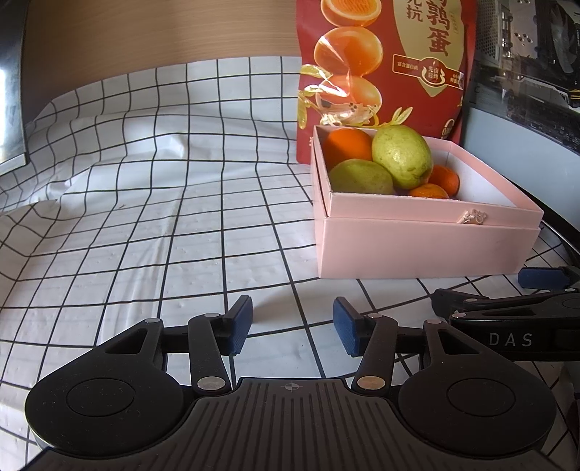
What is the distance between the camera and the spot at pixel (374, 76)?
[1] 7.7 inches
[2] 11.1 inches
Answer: 2
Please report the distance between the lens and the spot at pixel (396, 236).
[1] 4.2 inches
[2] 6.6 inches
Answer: 2
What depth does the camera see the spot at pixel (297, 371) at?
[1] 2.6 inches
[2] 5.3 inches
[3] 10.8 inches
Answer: 2
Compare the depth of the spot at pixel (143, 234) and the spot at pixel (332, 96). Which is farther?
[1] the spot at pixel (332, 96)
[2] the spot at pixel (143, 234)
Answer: 1
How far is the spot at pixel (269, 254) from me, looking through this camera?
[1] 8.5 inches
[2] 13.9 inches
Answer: 1
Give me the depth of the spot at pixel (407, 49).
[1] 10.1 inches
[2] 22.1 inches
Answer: 1
